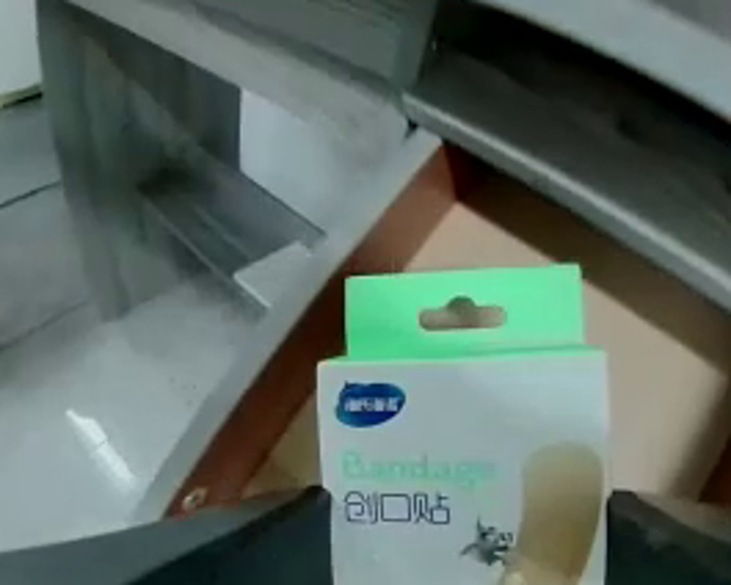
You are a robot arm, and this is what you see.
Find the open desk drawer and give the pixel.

(682,343)

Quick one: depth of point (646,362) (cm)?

16.3 cm

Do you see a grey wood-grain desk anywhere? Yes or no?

yes

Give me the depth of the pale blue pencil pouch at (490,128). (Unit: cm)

The camera can't see the pale blue pencil pouch from here.

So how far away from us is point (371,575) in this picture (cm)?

9.3 cm

